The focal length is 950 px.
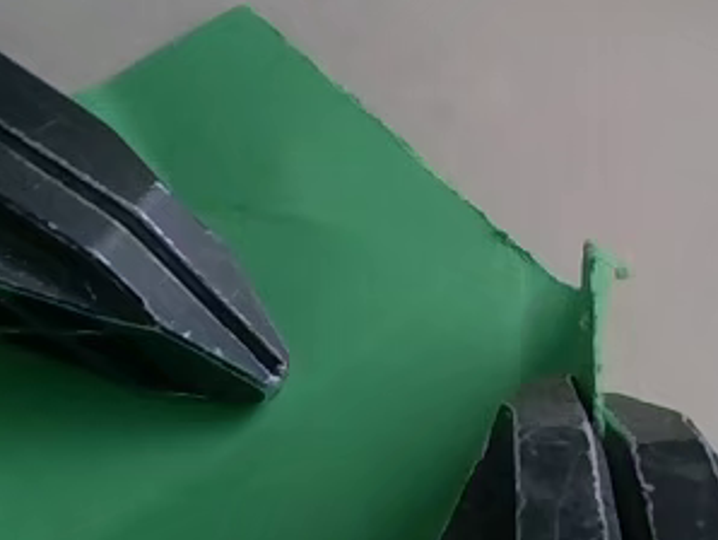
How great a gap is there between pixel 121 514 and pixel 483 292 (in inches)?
2.28

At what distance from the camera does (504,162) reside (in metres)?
0.156

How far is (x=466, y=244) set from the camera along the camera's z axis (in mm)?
146

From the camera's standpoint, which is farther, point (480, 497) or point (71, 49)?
point (71, 49)

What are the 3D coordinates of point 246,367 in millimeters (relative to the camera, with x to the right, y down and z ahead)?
(-14, 13, 129)

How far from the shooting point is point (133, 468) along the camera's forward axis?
13.2cm

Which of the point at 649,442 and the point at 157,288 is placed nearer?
the point at 649,442

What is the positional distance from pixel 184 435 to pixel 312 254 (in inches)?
1.31

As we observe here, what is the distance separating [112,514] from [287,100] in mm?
77

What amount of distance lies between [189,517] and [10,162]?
5.1 cm

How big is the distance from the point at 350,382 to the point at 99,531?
0.038 metres

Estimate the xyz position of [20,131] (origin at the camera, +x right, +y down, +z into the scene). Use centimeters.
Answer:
(-4.3, -1.8, 13.2)

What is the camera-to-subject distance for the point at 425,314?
0.457ft

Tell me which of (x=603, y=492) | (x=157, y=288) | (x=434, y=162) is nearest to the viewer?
(x=603, y=492)

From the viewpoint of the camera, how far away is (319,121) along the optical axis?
16.6 cm

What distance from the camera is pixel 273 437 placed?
0.433ft

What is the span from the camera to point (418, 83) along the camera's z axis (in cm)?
17.1

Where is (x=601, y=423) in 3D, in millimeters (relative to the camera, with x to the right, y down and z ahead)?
(21, 14, 81)

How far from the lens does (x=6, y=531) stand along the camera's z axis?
13.0cm

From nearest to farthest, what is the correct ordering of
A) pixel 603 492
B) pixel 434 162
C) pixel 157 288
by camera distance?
pixel 603 492, pixel 157 288, pixel 434 162

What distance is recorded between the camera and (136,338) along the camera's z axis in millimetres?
128

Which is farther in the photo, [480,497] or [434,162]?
[434,162]
